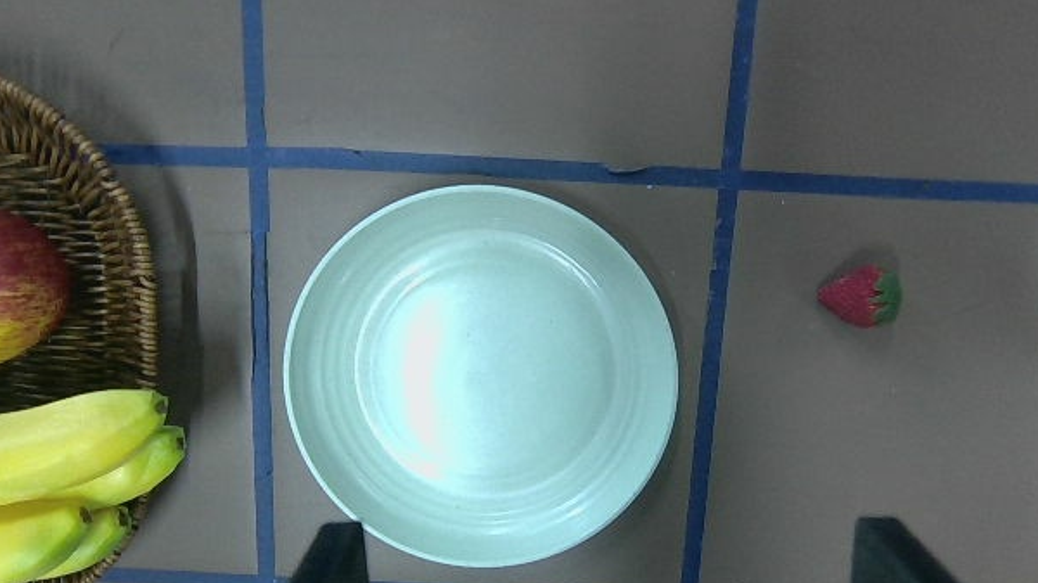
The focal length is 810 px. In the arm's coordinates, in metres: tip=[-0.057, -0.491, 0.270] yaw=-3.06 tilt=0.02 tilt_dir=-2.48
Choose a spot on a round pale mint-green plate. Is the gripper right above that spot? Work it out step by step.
Round pale mint-green plate: pixel (480, 367)
Where the gripper would land: (574, 317)
Gap right in the picture ≈ -0.050 m
Gap up in the picture ≈ -0.027 m
Picture right, in the arm's axes = (cos(yaw), sin(yaw)) = (cos(-3.06), sin(-3.06)) = (-0.997, -0.082)
Picture up, in the arm's axes = (-sin(yaw), cos(yaw)) = (0.082, -0.997)
Move = gap right · picture right + gap up · picture up = -0.050 · (-0.997, -0.082) + (-0.027) · (0.082, -0.997) = (0.048, 0.031) m
Target = tip + move = (-0.057, -0.491) + (0.048, 0.031) = (-0.009, -0.460) m
Length of the move = √(0.048² + 0.031²) = 0.057 m
Lined up (within 0.02 m)? 0.057 ≥ 0.02, so no
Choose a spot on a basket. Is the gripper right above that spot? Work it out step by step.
Basket: pixel (45, 173)
Where the gripper would land: (574, 317)
Gap right in the picture ≈ -0.262 m
Gap up in the picture ≈ 0.078 m
Picture right, in the arm's axes = (cos(yaw), sin(yaw)) = (cos(-3.06), sin(-3.06)) = (-0.997, -0.082)
Picture up, in the arm's axes = (-sin(yaw), cos(yaw)) = (0.082, -0.997)
Move = gap right · picture right + gap up · picture up = -0.262 · (-0.997, -0.082) + 0.078 · (0.082, -0.997) = (0.268, -0.056) m
Target = tip + move = (-0.057, -0.491) + (0.268, -0.056) = (0.211, -0.547) m
Length of the move = √(0.268² + (-0.056)²) = 0.274 m
Lined up (within 0.02 m)? 0.274 ≥ 0.02, so no
